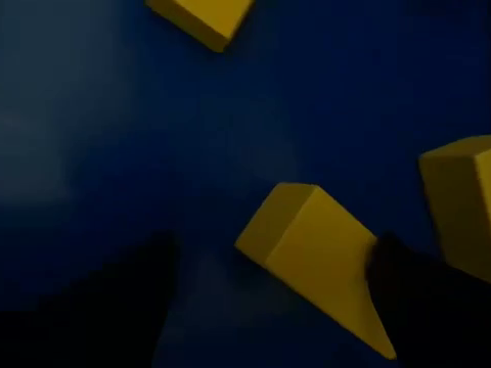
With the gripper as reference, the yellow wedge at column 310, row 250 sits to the right.
